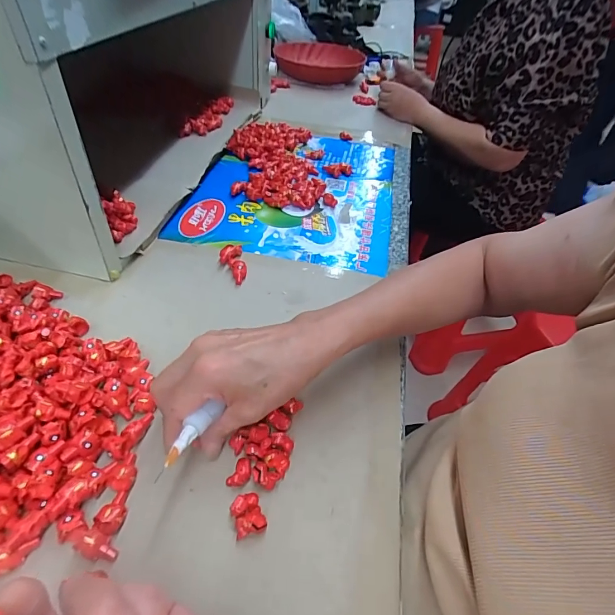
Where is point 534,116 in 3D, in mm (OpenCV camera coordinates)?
(409, -343, 703)

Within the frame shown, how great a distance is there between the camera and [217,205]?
56.2 centimetres

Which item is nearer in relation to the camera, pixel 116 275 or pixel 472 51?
pixel 116 275

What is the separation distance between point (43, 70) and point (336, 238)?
344 millimetres

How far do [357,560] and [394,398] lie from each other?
140mm

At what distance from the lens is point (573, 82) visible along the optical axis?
0.682 m

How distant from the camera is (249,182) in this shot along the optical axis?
1.957 feet

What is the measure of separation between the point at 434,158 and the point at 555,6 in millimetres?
371

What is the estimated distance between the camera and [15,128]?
0.333 metres

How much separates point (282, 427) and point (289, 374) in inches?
2.65

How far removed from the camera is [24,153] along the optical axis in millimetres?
351

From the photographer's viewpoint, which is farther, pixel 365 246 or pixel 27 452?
pixel 365 246

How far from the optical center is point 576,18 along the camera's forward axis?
2.091 ft

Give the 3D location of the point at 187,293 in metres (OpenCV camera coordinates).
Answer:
(-0.133, -0.015, 0.435)

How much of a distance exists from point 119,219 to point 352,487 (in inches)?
15.37

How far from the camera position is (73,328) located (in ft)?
1.213

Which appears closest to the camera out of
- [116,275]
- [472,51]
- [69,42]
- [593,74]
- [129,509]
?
[129,509]

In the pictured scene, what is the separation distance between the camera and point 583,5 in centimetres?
63.4

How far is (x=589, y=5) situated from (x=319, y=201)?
556 millimetres

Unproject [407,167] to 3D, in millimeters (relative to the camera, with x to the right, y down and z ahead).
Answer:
(186, -261, 728)

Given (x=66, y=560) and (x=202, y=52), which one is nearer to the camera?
(x=66, y=560)

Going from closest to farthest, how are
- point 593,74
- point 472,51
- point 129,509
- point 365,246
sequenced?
point 129,509 < point 365,246 < point 593,74 < point 472,51

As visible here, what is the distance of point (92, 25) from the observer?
334mm
